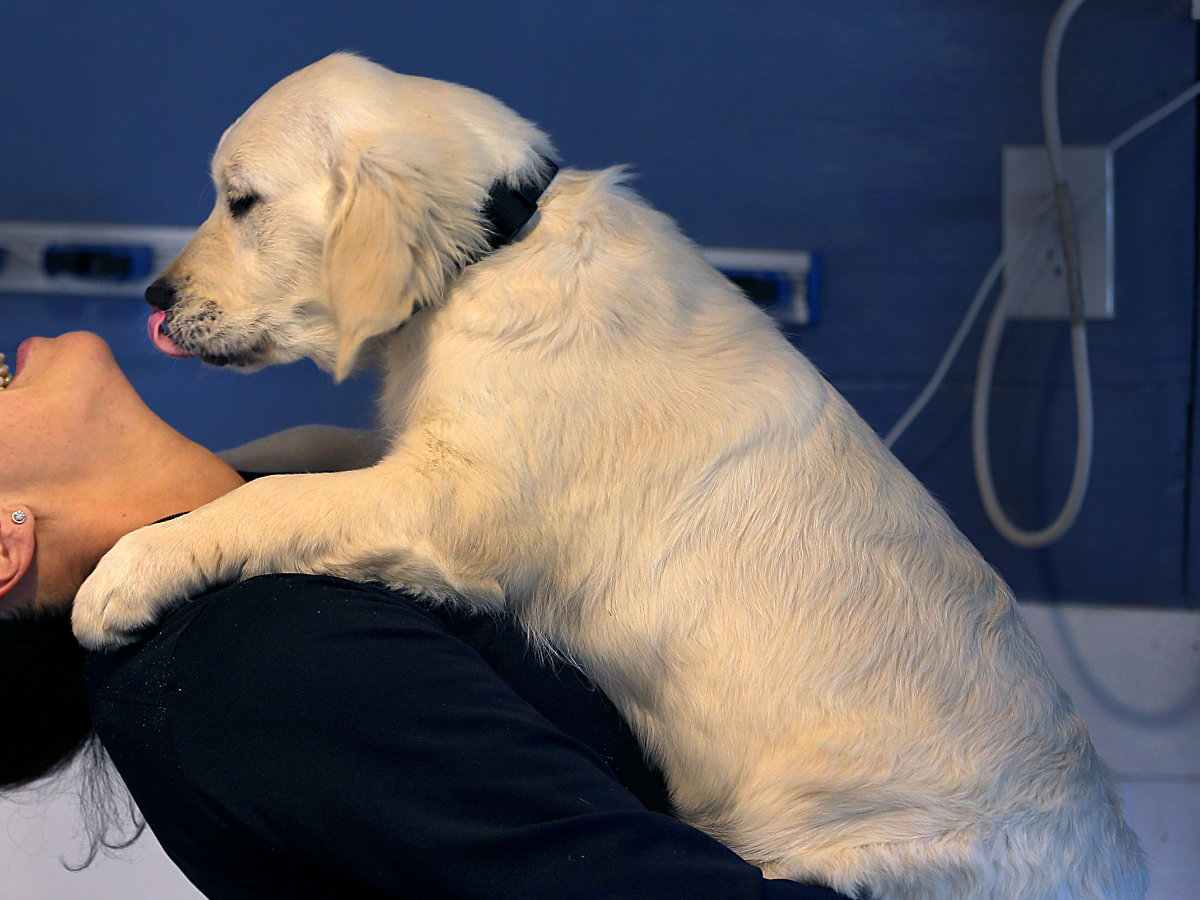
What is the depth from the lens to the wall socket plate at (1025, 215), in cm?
287.4
